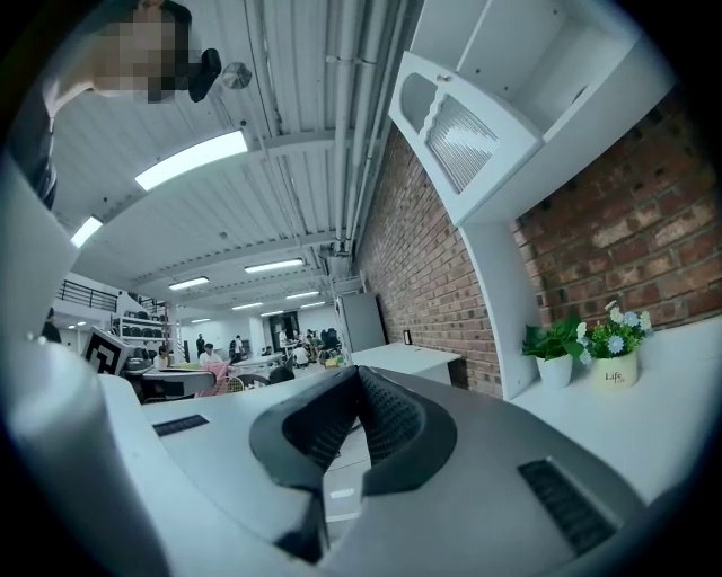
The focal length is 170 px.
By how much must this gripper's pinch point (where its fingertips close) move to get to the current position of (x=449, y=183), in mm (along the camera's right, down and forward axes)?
(256, -337, 296)

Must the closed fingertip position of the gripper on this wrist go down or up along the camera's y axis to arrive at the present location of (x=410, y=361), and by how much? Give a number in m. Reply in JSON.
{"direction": "down", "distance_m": 0.468}

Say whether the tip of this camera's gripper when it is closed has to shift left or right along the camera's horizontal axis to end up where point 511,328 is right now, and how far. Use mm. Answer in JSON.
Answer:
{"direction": "right", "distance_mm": 414}

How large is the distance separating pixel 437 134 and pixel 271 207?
95.41 inches

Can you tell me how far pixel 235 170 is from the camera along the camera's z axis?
1.425 m

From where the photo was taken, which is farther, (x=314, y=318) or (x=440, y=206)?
(x=314, y=318)

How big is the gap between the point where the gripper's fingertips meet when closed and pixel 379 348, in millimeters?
1890

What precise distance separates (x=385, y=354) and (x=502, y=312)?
127.0cm

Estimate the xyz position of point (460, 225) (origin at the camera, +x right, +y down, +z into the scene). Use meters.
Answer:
(0.280, -0.164, 0.421)

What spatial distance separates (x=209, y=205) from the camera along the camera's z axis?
67.31 inches

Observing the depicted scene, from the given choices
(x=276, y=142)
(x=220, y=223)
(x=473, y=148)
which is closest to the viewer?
(x=473, y=148)

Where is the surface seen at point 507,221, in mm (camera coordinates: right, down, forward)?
(495, -213, 450)

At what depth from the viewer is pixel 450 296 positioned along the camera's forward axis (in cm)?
94.9

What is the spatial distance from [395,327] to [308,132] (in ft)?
7.595

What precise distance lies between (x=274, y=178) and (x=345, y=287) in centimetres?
209.9

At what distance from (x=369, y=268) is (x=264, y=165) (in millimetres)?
2024

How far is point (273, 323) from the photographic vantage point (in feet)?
14.537

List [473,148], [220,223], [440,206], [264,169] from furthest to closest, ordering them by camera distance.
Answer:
[220,223]
[264,169]
[440,206]
[473,148]

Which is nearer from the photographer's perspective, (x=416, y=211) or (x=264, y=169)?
(x=416, y=211)

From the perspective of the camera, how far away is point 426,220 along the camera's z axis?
1033 mm

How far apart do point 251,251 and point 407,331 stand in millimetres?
2955

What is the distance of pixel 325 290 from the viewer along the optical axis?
4457 millimetres

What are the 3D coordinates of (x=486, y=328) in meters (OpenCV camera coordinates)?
(0.611, 0.214, 0.700)

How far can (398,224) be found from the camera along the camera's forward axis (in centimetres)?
143.1

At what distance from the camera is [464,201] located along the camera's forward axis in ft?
1.224

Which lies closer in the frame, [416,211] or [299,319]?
[416,211]

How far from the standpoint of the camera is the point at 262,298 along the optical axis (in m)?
4.281
